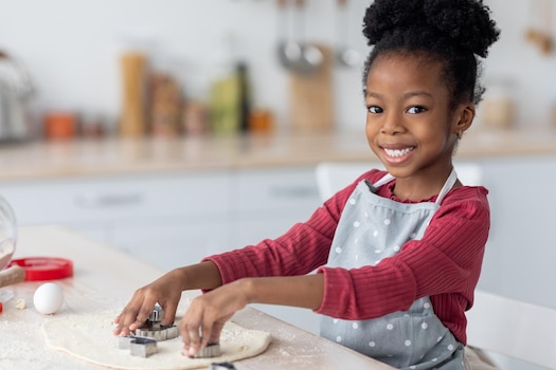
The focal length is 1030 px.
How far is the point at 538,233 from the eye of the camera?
11.4ft

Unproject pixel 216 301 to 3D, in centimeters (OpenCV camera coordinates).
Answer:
(-7, 13, 119)

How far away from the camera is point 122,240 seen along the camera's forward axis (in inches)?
117

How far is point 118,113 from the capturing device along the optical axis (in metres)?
3.59

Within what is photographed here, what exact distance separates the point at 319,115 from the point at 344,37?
31 cm

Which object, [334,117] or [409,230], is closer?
[409,230]

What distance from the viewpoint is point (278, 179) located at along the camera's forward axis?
3.11 metres

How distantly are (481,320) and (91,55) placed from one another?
219cm

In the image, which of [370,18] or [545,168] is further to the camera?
[545,168]

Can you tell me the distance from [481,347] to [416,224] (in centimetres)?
31

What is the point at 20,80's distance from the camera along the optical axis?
10.9 ft

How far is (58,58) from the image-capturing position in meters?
3.47

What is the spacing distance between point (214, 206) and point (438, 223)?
1720 mm

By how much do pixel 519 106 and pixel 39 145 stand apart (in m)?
1.92

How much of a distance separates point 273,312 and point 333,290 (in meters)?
1.44

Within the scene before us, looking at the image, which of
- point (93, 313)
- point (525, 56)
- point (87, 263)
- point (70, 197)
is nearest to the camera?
point (93, 313)

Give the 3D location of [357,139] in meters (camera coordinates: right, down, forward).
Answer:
(0.27, -0.16, 3.52)

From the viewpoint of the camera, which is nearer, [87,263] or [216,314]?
[216,314]

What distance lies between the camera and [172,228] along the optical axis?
3.02 metres

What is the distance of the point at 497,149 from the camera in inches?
130

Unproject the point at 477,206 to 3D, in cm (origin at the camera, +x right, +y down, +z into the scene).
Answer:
(27, 3, 141)

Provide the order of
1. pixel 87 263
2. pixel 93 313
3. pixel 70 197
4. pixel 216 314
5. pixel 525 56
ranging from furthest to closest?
pixel 525 56 → pixel 70 197 → pixel 87 263 → pixel 93 313 → pixel 216 314

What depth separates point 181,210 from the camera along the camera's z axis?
3032 mm
